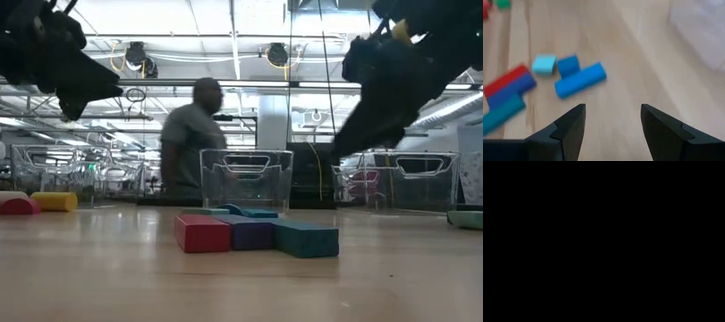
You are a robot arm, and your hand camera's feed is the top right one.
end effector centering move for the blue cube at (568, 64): left: 0.06 meters, then up: 0.00 meters
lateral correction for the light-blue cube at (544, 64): left
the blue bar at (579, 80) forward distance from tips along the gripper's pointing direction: 0.11 meters
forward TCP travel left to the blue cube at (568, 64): 0.13 meters
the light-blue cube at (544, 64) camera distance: 0.24 meters
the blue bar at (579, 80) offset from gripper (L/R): left: 0.04 meters
